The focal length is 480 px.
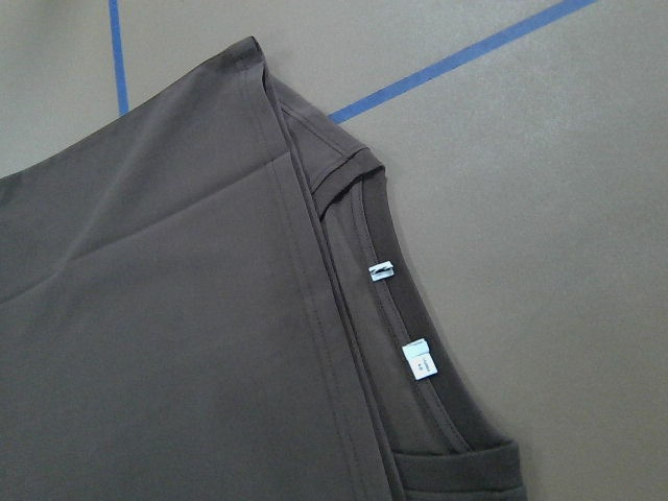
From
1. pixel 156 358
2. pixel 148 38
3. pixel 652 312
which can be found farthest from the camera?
pixel 148 38

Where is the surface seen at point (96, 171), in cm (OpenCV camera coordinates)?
(-19.8, -6.4, 40.0)

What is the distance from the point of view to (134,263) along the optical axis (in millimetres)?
355

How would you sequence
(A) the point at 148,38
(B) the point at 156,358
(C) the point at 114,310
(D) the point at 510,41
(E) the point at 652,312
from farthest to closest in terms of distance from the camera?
(A) the point at 148,38
(C) the point at 114,310
(B) the point at 156,358
(D) the point at 510,41
(E) the point at 652,312

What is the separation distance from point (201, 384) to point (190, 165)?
16.1cm

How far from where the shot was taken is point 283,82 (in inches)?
13.91

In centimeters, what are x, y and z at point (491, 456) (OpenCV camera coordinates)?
(7.4, 9.8, 22.8)

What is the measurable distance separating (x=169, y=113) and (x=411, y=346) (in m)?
0.269

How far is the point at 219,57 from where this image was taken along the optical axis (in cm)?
37.9

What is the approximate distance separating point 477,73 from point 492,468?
22.1 cm

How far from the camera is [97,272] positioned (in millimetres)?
367

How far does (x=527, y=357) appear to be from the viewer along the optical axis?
239 mm

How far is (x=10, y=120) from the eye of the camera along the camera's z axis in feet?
1.552

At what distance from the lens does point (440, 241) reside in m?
0.273

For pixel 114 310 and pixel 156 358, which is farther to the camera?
pixel 114 310

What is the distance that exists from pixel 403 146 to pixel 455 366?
0.136 meters

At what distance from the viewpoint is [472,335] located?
0.828 ft

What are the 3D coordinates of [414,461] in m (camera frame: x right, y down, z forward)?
(0.040, 0.108, 0.244)

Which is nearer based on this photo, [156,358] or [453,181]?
[453,181]

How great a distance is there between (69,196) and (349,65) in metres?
0.256

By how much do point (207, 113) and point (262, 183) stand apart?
3.35 inches

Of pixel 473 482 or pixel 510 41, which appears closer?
pixel 473 482

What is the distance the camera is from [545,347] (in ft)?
0.780
